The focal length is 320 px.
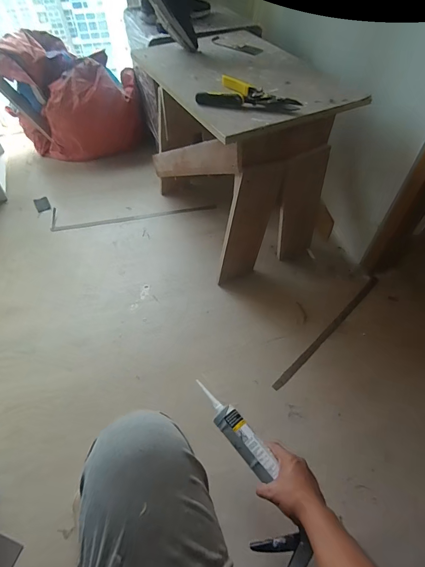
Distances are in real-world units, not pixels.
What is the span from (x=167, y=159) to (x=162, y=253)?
0.35 metres

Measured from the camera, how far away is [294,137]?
75.2 centimetres

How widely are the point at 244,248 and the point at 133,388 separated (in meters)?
0.53

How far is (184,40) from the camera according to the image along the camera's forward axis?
3.006 ft

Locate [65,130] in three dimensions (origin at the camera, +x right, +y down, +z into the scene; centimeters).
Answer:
(-68.3, -71.3, 146.7)

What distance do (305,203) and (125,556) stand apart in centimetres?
91.4

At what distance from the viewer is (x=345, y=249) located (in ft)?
3.88

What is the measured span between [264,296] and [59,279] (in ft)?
2.35

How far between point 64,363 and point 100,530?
0.66 m

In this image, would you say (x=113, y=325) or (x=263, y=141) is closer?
(x=263, y=141)

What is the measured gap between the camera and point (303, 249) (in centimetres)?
114.9

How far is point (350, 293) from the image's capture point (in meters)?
1.05

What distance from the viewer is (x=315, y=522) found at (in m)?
0.47

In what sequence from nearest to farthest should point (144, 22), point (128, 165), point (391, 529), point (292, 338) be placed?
point (391, 529) < point (292, 338) < point (144, 22) < point (128, 165)

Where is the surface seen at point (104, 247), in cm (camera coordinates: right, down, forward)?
(-41.4, -13.9, 120.9)

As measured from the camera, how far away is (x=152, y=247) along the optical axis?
120.4cm

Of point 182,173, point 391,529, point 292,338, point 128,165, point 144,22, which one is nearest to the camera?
point 391,529

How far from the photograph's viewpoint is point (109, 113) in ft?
4.77

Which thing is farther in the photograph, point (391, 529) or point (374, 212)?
point (374, 212)

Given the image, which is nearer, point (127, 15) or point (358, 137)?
point (358, 137)

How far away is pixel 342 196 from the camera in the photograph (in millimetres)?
1095

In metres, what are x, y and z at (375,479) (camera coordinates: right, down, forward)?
(0.383, 0.460, 0.740)

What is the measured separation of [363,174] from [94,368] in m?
1.03
